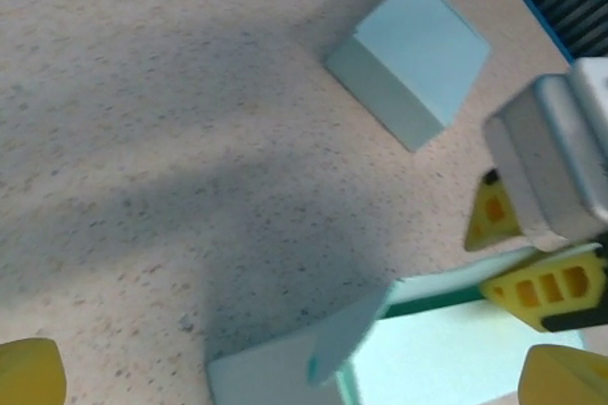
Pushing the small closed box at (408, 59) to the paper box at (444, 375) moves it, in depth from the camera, closer
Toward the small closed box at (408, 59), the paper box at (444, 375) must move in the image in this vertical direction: up.
